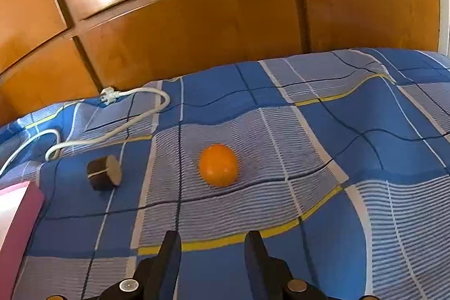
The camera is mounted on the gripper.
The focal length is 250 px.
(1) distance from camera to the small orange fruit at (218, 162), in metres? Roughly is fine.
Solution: About 0.21 metres.
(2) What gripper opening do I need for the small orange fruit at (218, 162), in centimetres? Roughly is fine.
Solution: Something like 3 centimetres.
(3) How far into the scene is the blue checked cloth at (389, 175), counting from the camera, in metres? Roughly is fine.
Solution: Roughly 0.16 metres.
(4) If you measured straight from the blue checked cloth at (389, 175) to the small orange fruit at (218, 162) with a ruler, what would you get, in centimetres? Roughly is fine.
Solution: Close to 14 centimetres.
